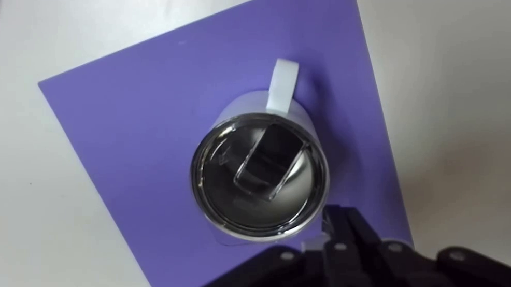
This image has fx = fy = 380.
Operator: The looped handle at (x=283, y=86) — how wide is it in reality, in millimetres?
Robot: The looped handle at (x=283, y=86) is approximately 15 mm in width.
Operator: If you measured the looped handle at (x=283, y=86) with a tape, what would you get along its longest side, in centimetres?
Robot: The real-world length of the looped handle at (x=283, y=86) comes to approximately 3 cm.
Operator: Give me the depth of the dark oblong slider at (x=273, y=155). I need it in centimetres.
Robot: The z-distance from the camera to the dark oblong slider at (x=273, y=155) is 24 cm.
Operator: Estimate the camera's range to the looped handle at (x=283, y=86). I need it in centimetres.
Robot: Seen from the camera, the looped handle at (x=283, y=86) lies at a depth of 23 cm.
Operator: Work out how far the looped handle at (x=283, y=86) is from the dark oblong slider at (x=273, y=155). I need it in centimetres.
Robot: The 3D distance between the looped handle at (x=283, y=86) and the dark oblong slider at (x=273, y=155) comes to 4 cm.
